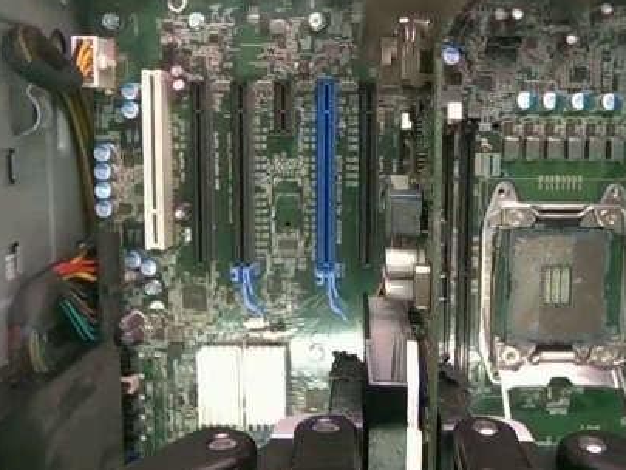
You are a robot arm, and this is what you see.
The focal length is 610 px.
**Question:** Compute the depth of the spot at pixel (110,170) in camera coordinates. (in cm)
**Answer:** I'd say 30.4 cm.

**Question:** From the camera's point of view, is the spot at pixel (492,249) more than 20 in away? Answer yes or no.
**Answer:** No.

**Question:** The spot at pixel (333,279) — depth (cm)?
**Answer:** Maybe 30.4 cm.

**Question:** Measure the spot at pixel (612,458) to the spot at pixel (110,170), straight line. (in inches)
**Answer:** That's roughly 10.4 in.

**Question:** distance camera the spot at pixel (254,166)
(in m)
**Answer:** It's 0.303 m away.

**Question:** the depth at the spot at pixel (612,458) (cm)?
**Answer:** 9.5 cm or so.

